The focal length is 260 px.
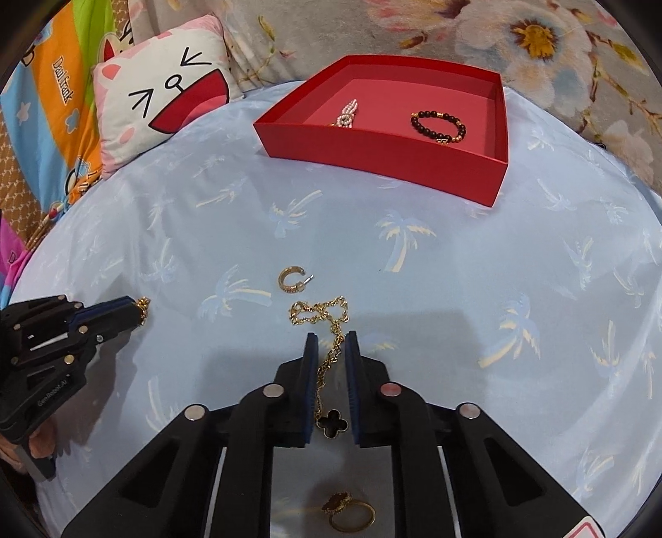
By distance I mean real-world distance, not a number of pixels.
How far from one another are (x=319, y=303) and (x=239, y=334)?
0.164 ft

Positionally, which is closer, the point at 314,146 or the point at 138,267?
the point at 138,267

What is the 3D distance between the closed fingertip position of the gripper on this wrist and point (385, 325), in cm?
3.0

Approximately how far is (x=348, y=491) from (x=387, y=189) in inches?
8.24

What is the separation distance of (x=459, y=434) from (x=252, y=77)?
70.9 cm

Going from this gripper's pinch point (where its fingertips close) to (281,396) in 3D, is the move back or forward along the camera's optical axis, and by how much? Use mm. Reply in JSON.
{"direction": "back", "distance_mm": 55}

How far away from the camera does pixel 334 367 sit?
12.3cm

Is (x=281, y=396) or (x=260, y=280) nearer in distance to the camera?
(x=281, y=396)

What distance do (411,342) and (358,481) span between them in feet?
0.244

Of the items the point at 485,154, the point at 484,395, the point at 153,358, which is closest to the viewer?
the point at 484,395

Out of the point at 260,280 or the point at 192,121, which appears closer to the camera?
the point at 260,280

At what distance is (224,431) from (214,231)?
0.169m

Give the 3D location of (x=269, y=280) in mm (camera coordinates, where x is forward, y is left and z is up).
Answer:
(159, 39, -2)

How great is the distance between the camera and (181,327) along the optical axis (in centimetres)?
14.4

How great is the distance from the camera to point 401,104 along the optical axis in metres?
0.270

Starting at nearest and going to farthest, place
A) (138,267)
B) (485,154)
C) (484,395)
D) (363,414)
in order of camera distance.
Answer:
(363,414) < (484,395) < (138,267) < (485,154)

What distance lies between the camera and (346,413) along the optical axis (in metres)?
0.108

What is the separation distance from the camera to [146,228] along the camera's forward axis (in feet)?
0.712

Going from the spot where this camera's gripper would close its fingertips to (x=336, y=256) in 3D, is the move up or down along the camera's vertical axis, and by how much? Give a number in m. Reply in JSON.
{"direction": "up", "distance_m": 0.050}

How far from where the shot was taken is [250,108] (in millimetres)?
351

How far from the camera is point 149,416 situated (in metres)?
0.108

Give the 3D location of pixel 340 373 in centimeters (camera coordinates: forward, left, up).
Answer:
(12.1, -0.4, -4.7)

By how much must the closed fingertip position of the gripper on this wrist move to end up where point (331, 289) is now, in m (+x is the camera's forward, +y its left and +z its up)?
(0.021, 0.002, 0.030)

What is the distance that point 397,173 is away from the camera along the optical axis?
0.203 m

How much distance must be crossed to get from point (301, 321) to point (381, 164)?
0.149 metres

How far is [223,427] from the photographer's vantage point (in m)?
0.065

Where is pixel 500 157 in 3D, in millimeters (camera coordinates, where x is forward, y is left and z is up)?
(167, -144, 103)
